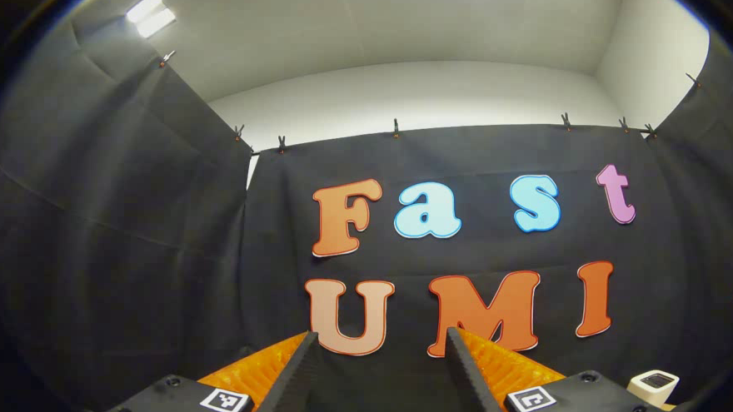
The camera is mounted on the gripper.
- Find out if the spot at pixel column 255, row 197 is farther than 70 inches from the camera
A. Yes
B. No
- B
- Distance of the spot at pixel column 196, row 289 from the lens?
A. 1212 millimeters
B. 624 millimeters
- B
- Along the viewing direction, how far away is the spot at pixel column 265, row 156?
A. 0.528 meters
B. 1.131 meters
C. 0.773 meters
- B
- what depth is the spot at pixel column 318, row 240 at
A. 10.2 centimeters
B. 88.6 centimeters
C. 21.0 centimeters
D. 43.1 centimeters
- B
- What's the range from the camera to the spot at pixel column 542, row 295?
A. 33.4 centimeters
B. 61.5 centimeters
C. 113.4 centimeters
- B
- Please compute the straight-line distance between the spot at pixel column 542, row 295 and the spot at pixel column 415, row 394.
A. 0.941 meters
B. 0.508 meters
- B
